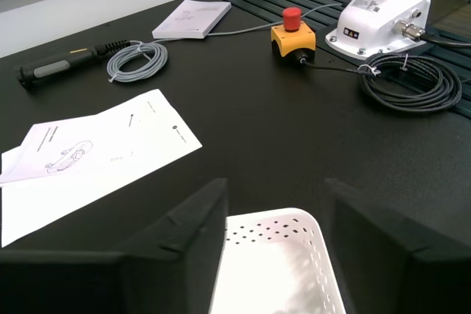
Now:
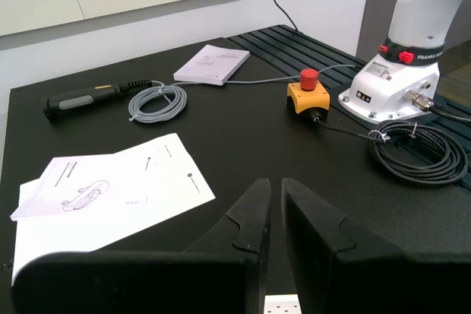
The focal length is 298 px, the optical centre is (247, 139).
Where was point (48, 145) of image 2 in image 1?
[26, 113]
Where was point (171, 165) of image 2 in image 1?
[155, 119]
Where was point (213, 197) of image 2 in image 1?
[199, 145]
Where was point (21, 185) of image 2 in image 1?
[3, 154]
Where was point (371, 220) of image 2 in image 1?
[363, 152]
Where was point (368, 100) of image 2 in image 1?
[356, 36]
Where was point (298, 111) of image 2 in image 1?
[283, 54]
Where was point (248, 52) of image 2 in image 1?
[228, 3]
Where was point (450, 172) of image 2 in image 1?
[444, 98]
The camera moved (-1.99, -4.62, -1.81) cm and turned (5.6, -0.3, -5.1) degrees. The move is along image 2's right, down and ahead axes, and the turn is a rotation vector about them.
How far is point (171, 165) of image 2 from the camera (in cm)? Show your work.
Same point in image 1: (155, 119)
Lens distortion: small
Corrected for the turn = (155, 119) rotated by (-5.6, 0.3, 5.1) degrees = (158, 140)
Parallax in y = 140 - 165 = -25 px
Pixels from centre = 140 - 139 = 1 px
Depth = (focal length * move down - pixels from centre * move ahead) / parallax = (298 * (-4.62) - 1 * (-1.81)) / (-25) = (-1376.76 - (-1.81)) / (-25) = -1374.95 / (-25) = 55.0 cm
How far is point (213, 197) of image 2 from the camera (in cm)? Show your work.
Same point in image 1: (199, 145)
Lens distortion: small
Corrected for the turn = (199, 145) rotated by (-5.6, 0.3, 5.1) degrees = (199, 170)
Parallax in y = 170 - 197 = -27 px
Pixels from centre = 170 - 139 = 31 px
Depth = (focal length * move down - pixels from centre * move ahead) / parallax = (298 * (-4.62) - 31 * (-1.81)) / (-27) = (-1376.76 - (-56.11)) / (-27) = -1320.65 / (-27) = 48.9 cm
